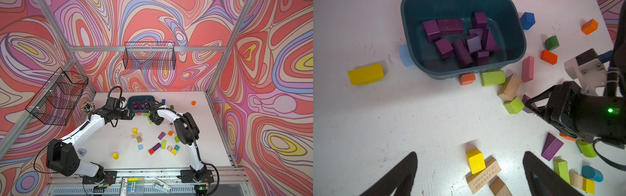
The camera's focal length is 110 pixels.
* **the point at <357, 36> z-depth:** 0.222 metres
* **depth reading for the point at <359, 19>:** 0.228 metres
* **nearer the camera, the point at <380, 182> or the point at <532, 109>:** The point at <380, 182>
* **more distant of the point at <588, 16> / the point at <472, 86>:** The point at <588, 16>
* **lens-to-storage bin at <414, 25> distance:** 0.238 metres
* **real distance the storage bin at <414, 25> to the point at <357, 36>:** 0.114 metres
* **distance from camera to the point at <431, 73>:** 0.182 metres
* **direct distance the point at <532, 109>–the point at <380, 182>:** 0.264 metres
